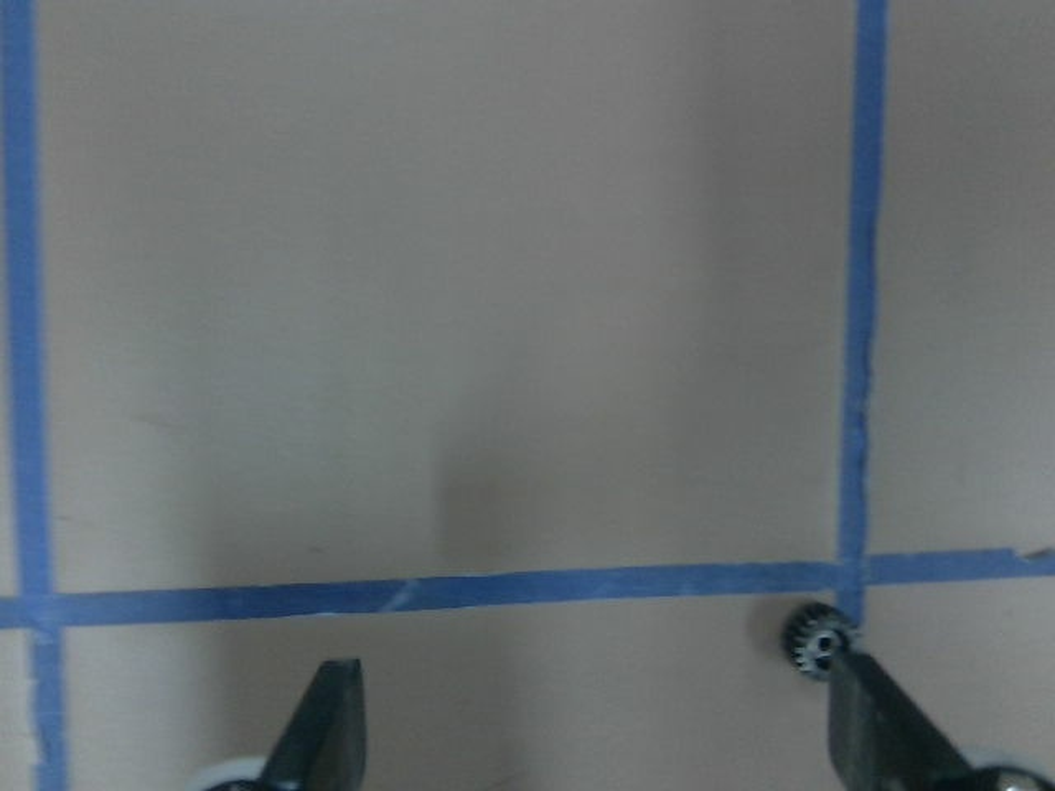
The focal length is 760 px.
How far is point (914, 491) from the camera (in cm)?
24.0
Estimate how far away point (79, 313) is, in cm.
21.7
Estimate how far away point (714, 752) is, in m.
0.241
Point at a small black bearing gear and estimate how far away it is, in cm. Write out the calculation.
Pixel: (818, 630)
Edge pixels: (794, 663), (841, 613)
Apparent size = sqrt((841 - 794)^2 + (663 - 613)^2) = 69 px
True size ≈ 2.2 cm
Depth = focal length * true size / apparent size = 760 * 2.2 / 69 = 24.2 cm
